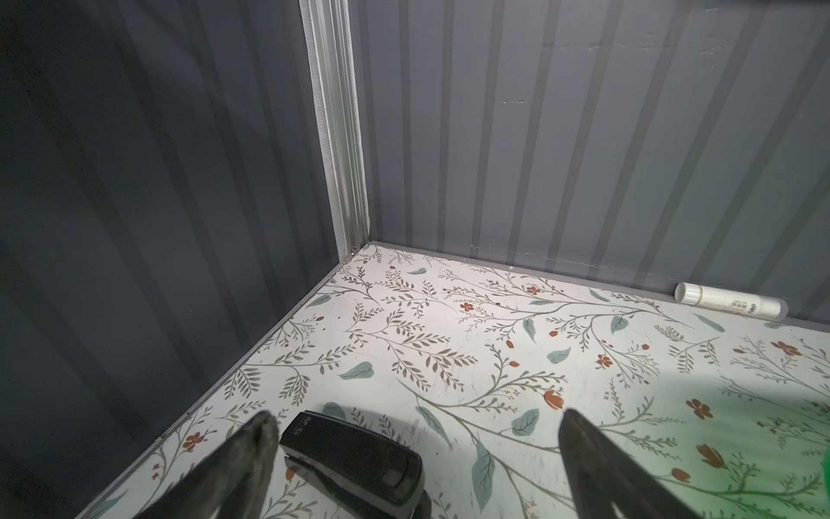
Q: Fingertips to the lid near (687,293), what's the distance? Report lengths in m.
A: 0.42 m.
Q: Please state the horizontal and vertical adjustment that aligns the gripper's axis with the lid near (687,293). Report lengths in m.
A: 0.33 m to the right, then 0.10 m down.
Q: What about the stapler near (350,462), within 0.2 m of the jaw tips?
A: Yes.
